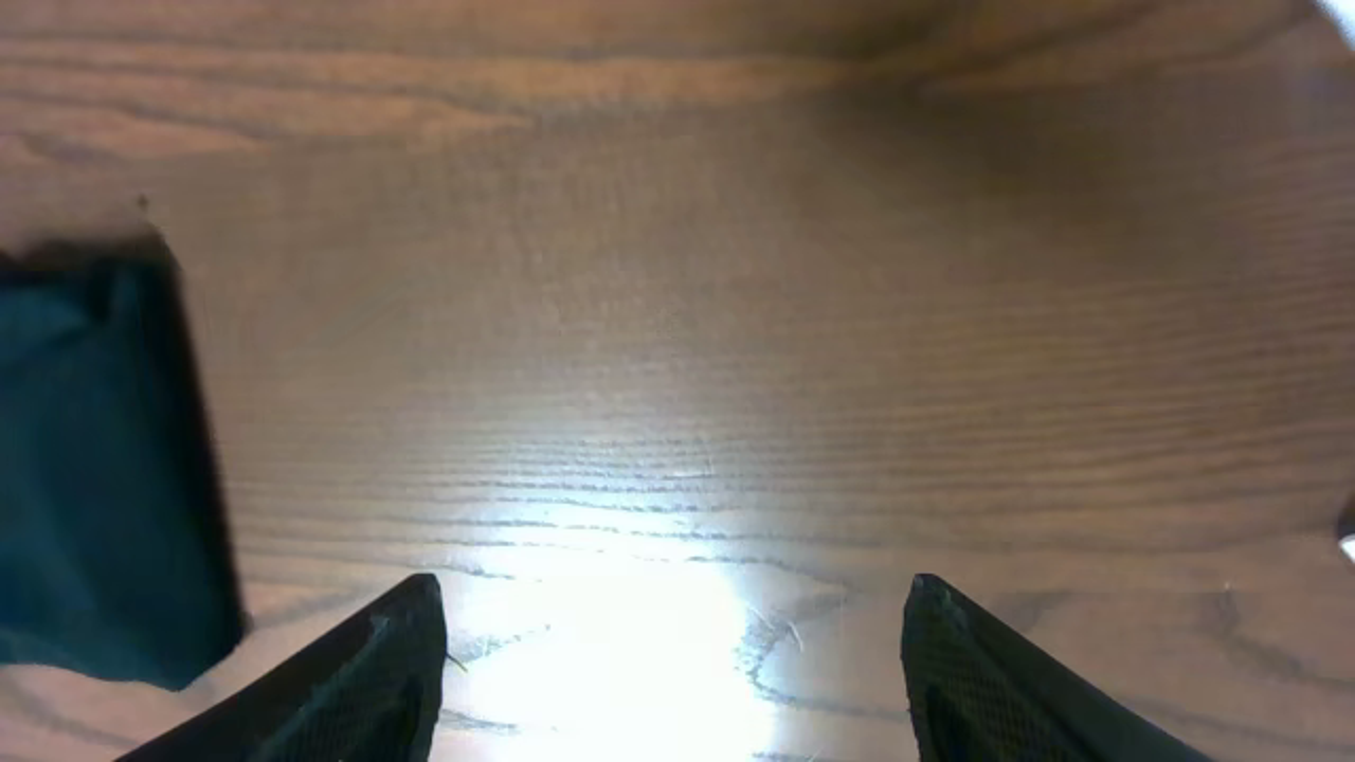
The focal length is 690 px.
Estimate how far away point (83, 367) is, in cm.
26.4
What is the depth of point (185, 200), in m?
0.268
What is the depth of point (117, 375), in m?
0.264
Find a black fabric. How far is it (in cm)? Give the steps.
Pixel: (119, 595)
Endpoints: (121, 244), (121, 680)
Apparent span = 680 - 244 = 436 px
Real span ≈ 17.9 cm
Distance = focal length × real span / apparent span = 690 × 17.9 / 436 = 28.3 cm
